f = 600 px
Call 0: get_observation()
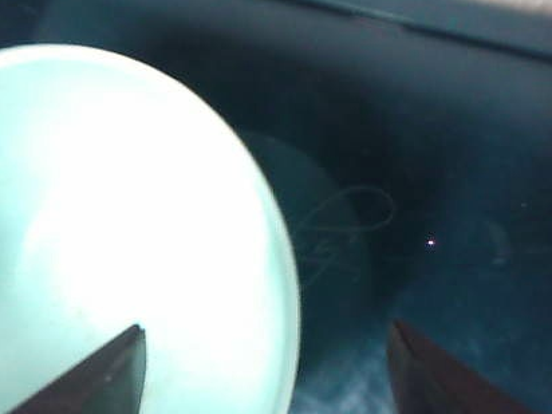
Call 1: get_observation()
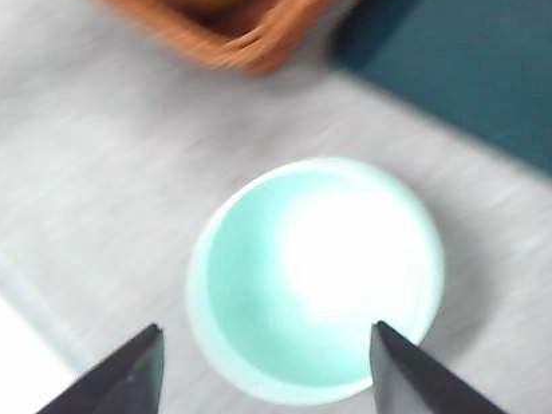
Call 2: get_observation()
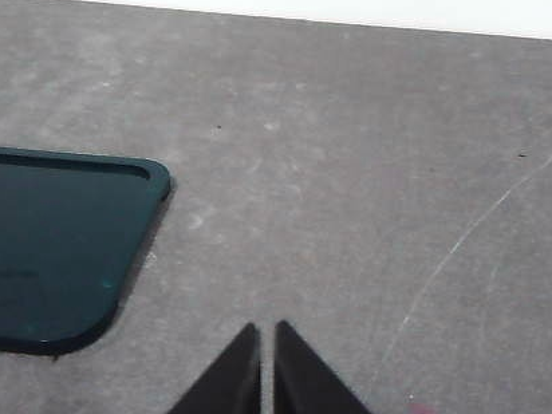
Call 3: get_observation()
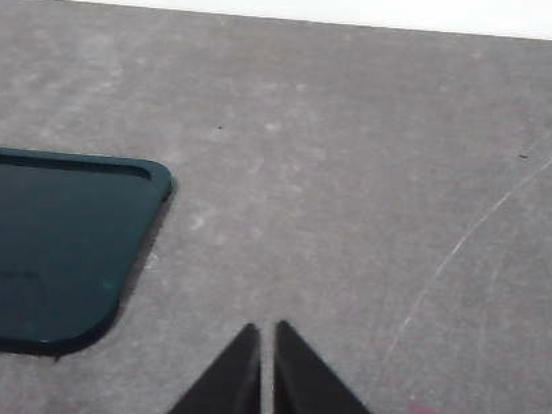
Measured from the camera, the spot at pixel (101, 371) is 10.2 inches away.
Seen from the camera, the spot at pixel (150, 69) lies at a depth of 21.6 inches.
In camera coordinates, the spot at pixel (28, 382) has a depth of 10.0 inches.
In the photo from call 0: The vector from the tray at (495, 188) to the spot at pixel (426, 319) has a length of 1.6 inches.
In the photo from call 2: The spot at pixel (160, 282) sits 12.1 inches from the camera.
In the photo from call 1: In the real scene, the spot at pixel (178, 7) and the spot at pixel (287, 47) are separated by 4.1 inches, point to point.
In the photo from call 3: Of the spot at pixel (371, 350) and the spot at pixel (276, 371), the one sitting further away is the spot at pixel (371, 350).
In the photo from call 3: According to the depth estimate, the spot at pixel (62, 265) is 12.2 inches from the camera.
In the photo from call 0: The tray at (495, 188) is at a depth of 6.4 inches.
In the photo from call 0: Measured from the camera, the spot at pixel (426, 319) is 6.4 inches away.
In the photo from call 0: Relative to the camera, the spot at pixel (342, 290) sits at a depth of 6.7 inches.
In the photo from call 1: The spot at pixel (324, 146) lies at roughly 14.9 inches from the camera.
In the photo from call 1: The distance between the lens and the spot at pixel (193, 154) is 15.9 inches.
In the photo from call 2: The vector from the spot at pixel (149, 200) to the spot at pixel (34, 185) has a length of 2.9 inches.
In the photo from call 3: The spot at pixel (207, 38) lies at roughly 24.7 inches from the camera.
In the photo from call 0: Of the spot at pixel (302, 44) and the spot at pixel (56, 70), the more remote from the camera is the spot at pixel (302, 44).
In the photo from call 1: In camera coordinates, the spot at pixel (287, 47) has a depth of 15.4 inches.
